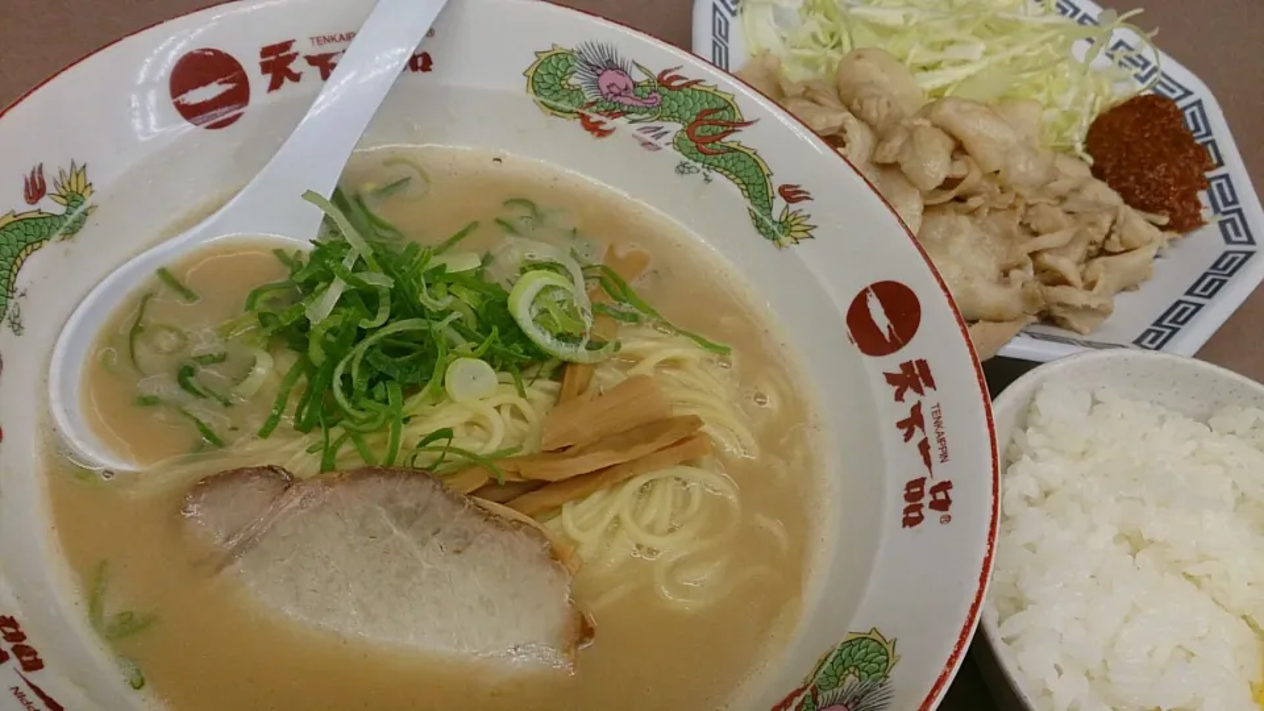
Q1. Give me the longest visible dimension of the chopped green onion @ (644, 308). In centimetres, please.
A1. 4 cm.

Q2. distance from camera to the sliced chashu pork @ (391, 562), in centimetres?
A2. 24 cm.

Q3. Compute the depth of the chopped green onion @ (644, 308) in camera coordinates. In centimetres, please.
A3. 28 cm.

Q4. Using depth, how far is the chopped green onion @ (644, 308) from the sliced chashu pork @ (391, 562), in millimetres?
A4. 81 mm.

